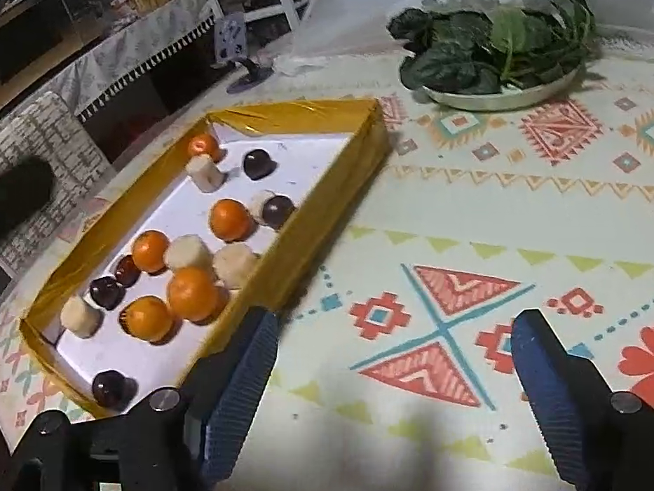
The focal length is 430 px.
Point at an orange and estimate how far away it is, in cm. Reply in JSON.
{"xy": [229, 219], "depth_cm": 31.2}
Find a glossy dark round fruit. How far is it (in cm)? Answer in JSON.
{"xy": [276, 209], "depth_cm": 30.6}
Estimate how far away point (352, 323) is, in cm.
24.7
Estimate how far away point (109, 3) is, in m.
1.326
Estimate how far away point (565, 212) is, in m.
0.267
